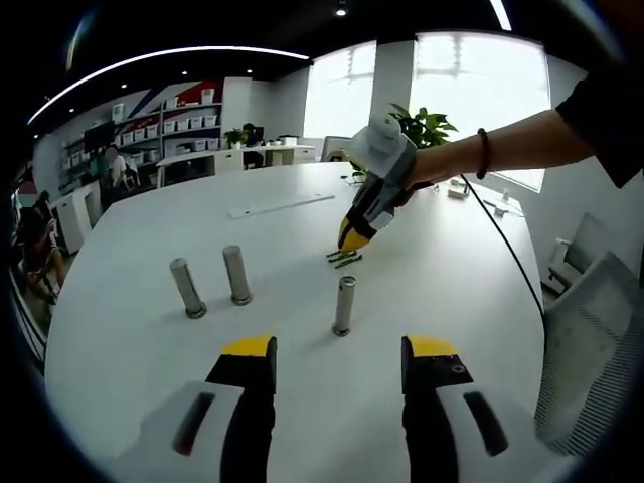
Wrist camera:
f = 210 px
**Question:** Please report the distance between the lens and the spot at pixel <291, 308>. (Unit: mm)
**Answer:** Maybe 221mm.

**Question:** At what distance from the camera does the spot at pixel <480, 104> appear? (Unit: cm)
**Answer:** Depth: 155.9cm.

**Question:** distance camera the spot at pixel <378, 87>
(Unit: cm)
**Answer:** Somewhere near 236.3cm.

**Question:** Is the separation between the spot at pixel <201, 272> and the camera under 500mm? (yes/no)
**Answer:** Yes.

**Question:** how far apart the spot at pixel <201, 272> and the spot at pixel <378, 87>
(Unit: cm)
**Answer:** Around 321.4cm, point to point.

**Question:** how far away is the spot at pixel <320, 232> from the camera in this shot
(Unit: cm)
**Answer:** Approximately 38.7cm.

